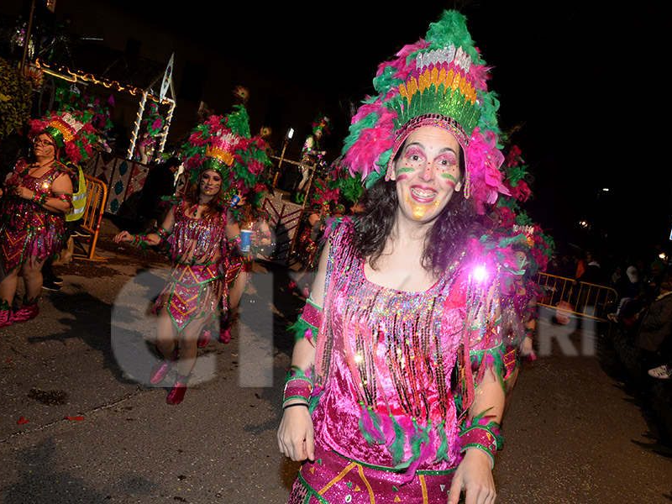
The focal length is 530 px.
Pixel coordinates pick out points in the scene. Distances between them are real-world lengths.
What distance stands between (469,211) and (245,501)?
2475 millimetres

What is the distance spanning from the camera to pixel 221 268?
475 cm

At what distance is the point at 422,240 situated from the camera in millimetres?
2013

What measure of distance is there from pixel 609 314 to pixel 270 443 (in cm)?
1093

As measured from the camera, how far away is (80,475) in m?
3.29

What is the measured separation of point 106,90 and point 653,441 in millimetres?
26030

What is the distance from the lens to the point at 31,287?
17.5 feet

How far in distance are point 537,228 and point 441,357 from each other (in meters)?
4.86

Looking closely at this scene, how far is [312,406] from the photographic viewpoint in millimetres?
1910

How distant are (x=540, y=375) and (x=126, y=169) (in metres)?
10.4

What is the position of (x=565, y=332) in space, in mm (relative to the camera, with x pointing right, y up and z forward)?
(5438, -1897, 12598)

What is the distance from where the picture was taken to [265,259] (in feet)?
42.5

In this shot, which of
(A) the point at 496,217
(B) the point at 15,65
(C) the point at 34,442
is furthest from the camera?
(B) the point at 15,65

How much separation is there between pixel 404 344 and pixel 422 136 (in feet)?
2.51

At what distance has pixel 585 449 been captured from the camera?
5.63m

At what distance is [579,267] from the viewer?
15.1 metres

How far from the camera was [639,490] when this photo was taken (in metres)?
4.92

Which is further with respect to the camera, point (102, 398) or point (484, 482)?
point (102, 398)

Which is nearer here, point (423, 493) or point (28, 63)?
point (423, 493)

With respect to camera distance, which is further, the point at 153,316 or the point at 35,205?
the point at 153,316

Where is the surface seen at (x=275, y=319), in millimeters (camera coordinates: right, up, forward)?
(-923, -1025, 8109)

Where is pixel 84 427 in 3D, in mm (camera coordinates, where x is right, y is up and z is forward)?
(-1806, -1263, 3851)

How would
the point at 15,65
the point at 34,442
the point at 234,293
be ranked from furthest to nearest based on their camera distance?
the point at 15,65
the point at 234,293
the point at 34,442
